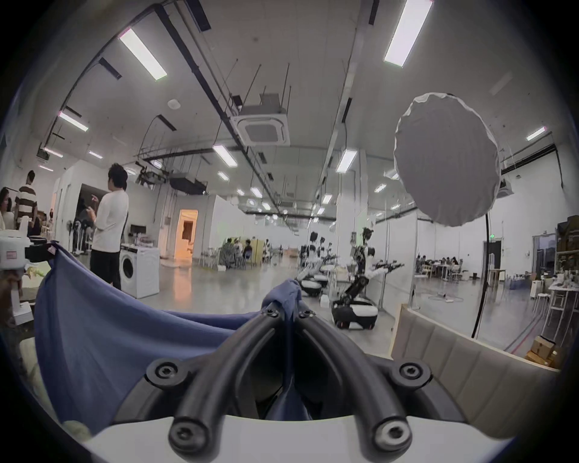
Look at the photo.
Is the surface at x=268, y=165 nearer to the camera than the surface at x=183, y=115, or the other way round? the surface at x=183, y=115
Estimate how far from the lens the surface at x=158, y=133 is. 519 centimeters
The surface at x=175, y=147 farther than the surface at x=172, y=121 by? 148 centimeters
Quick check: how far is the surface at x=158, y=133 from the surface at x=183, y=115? 203 centimeters
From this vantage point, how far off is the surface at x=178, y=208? 692 centimeters
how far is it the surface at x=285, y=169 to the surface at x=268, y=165 82 centimeters
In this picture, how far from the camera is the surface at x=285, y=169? 808 centimeters
